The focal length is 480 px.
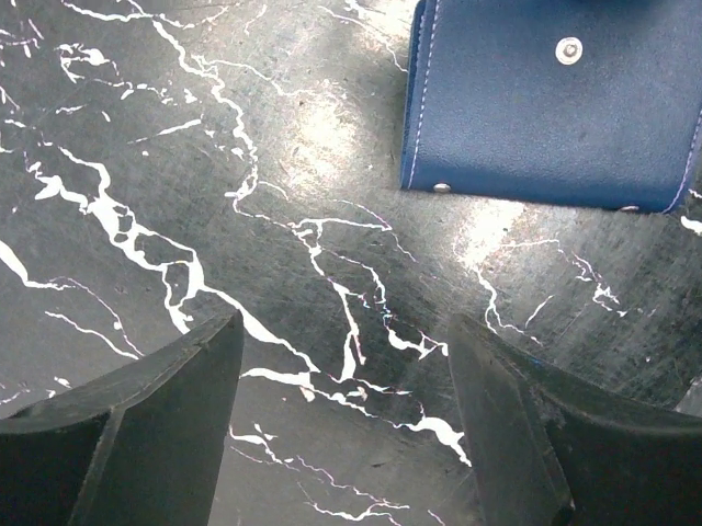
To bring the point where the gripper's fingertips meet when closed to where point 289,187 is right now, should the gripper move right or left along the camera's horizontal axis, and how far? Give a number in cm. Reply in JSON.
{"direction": "left", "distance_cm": 2.3}

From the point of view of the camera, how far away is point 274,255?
19.9 centimetres

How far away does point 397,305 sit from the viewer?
0.652 ft

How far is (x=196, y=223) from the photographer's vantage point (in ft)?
0.651

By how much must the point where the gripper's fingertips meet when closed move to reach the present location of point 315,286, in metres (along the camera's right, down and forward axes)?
(-0.012, -0.009, 0.050)

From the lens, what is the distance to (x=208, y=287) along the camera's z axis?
0.660 feet

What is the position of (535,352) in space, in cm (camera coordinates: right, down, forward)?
(7.8, 3.8, 19.9)

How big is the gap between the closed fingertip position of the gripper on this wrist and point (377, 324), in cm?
5.3

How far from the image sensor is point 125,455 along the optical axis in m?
0.072

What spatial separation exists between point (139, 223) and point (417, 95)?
12.4 centimetres

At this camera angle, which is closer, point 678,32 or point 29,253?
point 678,32

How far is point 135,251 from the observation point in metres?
0.201

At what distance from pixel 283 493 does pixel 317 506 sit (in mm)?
16

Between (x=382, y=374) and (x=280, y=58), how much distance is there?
0.448ft

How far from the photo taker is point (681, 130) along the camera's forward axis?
0.168 m

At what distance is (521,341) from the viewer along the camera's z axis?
0.198 metres

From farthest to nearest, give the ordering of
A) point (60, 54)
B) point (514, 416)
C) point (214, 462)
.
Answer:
point (60, 54)
point (214, 462)
point (514, 416)

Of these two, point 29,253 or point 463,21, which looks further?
point 29,253

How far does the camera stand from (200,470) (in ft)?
0.350

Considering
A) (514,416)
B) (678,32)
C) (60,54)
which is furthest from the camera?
(60,54)

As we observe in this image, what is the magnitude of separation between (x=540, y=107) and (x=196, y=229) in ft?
0.465

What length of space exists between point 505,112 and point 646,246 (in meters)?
0.083

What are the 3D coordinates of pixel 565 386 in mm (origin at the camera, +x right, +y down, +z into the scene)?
(40, 23, 88)

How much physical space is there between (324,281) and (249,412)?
67 mm

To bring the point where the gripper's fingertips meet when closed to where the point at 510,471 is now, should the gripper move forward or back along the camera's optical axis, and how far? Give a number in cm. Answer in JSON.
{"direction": "back", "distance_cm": 5.8}

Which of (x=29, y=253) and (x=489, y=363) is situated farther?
(x=29, y=253)

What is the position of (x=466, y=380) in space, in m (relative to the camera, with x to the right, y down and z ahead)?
(0.030, 0.031, 0.124)
